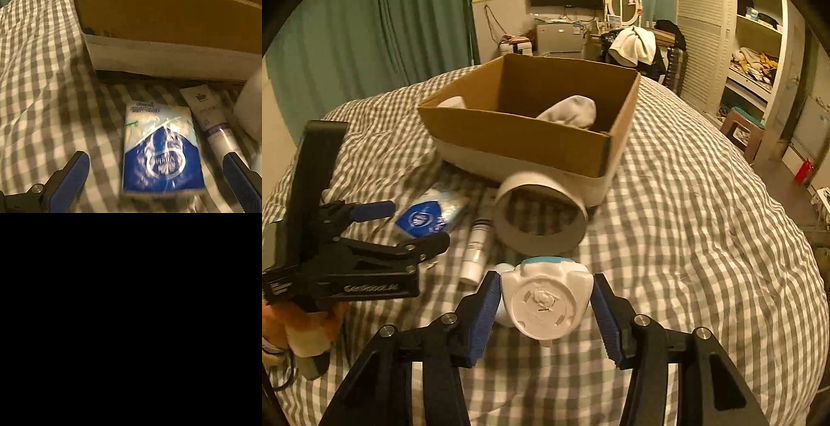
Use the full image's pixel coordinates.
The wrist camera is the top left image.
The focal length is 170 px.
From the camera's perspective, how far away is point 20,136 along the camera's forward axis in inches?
5.03

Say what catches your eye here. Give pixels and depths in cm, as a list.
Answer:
- blue packet [162, 151]: 10.5 cm

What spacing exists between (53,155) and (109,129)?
5.2cm

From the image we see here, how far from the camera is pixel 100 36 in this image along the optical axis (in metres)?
0.126

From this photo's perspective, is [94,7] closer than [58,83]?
Yes

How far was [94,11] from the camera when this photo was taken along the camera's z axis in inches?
4.14

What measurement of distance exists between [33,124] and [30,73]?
3.11 inches

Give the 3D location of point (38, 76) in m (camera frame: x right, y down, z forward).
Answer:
(-0.111, -0.035, 0.180)

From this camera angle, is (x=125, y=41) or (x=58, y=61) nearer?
(x=125, y=41)

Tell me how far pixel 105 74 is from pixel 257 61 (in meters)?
0.152

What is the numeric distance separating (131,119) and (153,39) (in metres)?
0.063

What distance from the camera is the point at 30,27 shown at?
24.8 cm

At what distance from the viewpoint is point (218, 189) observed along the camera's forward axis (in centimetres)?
12.0

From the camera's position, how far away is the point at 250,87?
0.108 m

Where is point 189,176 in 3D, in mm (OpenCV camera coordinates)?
(36, 44, 96)

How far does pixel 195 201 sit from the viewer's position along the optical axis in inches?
4.45

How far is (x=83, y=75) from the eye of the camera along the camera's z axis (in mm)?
180
